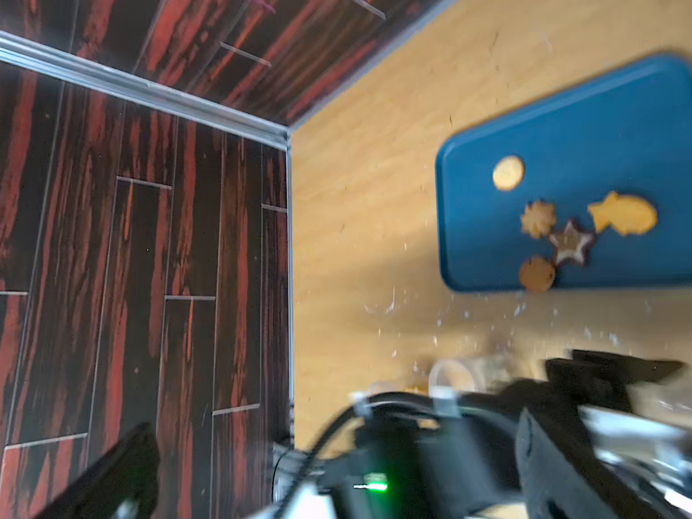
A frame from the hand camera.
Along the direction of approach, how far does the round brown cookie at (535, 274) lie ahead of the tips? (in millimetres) Looks like 323 mm.
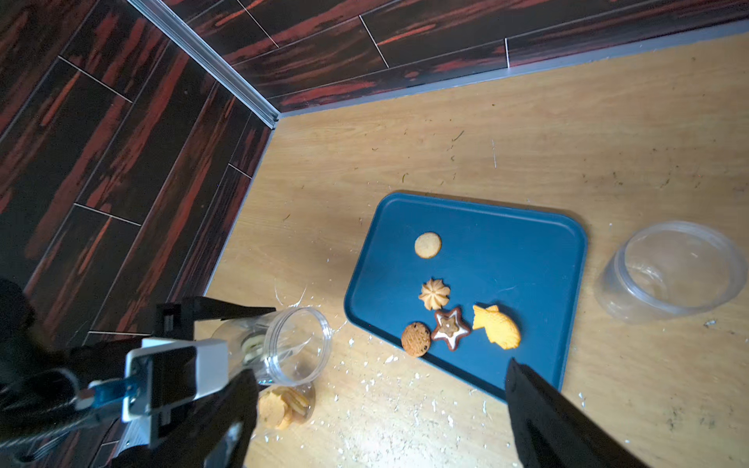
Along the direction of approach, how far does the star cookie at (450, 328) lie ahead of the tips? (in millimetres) Looks like 190 mm.
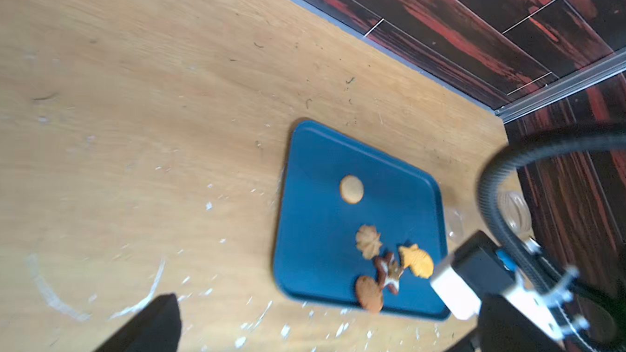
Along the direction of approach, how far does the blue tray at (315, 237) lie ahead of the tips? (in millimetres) Looks like 236 mm.
